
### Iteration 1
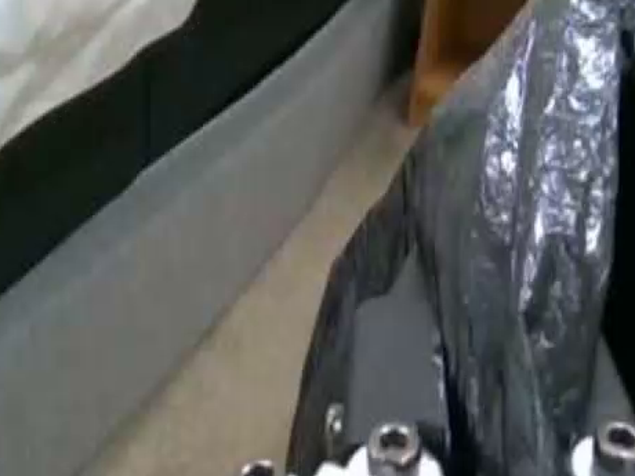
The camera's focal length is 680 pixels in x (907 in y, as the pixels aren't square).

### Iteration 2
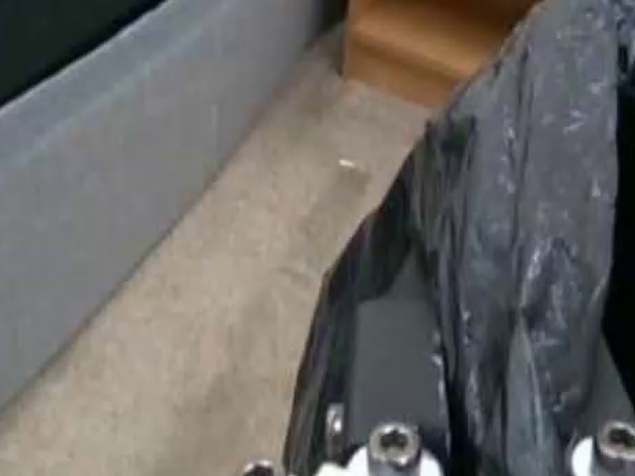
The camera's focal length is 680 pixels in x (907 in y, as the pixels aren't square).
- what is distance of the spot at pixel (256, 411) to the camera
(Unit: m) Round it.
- 0.65 metres
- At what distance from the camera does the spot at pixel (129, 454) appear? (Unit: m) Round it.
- 0.60 metres
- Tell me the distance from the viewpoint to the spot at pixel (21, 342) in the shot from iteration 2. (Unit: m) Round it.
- 0.62 metres
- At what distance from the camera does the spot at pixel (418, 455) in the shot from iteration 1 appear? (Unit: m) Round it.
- 0.09 metres
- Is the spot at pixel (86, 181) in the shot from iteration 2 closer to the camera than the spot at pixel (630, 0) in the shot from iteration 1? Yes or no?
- No
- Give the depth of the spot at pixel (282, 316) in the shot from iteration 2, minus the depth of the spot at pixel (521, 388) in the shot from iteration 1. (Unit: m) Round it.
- 0.64 metres
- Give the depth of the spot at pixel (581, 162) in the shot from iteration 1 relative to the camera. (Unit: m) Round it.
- 0.11 metres
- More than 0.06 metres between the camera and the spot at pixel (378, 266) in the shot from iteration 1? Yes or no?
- Yes
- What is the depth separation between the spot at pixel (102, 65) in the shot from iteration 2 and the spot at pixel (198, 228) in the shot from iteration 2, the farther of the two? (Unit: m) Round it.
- 0.16 metres
